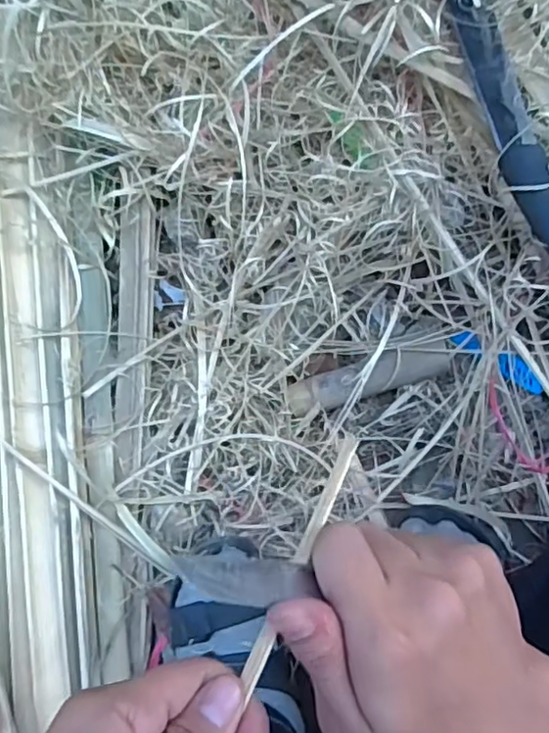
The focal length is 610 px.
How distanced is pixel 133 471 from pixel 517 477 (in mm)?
372

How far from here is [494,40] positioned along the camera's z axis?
0.561 m

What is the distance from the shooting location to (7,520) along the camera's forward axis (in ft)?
1.934

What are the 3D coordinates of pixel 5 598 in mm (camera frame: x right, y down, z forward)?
(-250, 219, 575)

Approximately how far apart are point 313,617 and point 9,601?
47.3 cm

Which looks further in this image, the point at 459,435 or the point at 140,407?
the point at 140,407

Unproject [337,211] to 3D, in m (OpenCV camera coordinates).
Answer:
(0.061, -0.143, 0.580)

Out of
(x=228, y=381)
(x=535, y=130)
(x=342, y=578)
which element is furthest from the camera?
(x=228, y=381)

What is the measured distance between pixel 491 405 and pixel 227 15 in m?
0.450

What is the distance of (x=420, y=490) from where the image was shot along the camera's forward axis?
566mm

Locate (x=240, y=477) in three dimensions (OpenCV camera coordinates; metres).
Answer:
(-0.032, 0.110, 0.587)

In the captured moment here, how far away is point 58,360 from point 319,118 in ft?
1.151

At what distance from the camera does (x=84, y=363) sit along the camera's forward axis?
0.640m

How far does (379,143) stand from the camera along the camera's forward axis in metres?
0.565

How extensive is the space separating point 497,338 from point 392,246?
0.446ft

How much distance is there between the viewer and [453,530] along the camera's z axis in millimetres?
537

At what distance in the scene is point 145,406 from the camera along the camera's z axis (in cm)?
62.7

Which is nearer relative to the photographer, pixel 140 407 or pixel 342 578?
pixel 342 578

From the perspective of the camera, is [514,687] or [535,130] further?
[535,130]

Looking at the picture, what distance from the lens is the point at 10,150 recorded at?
0.662m

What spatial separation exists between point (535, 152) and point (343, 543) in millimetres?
399

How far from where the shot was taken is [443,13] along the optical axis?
1.877 feet

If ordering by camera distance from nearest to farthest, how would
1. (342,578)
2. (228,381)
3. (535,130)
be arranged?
(342,578), (535,130), (228,381)
